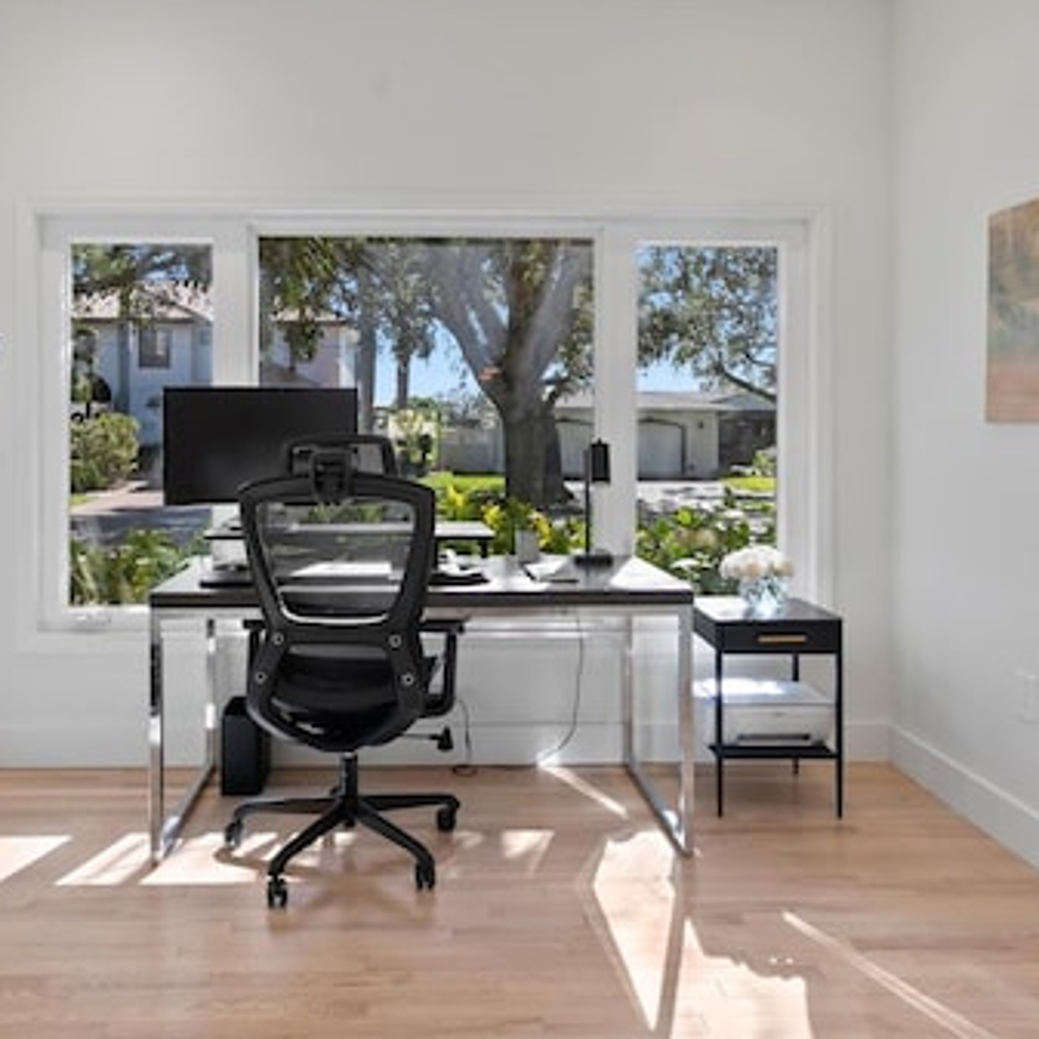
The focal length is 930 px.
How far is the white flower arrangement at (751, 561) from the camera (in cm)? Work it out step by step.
Edge pixels: (718, 567), (791, 565)
Real size ≈ 24.7 cm
Size in pixels = √((791 − 718)² + (567 − 565)²) = 73 px
Distance from the camera = focal length × real size ÷ size in pixels = 930 × 24.7 ÷ 73 = 314.7 cm
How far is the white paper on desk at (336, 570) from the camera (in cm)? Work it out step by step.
Edge pixels: (291, 572), (396, 574)
Real size ≈ 28.0 cm
Size in pixels = √((396 − 291)² + (574 − 572)²) = 105 px
Distance from the camera = focal length × real size ÷ size in pixels = 930 × 28.0 ÷ 105 = 248.0 cm
